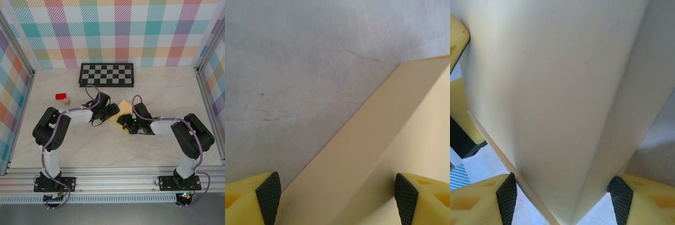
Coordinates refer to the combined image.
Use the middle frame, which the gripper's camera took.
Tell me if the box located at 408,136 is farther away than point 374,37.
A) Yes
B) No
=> B
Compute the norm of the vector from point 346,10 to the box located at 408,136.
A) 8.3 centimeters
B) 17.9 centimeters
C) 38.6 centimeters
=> A
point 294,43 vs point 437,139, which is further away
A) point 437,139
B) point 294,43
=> A
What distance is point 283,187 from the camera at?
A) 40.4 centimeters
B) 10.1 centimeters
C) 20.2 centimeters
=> B
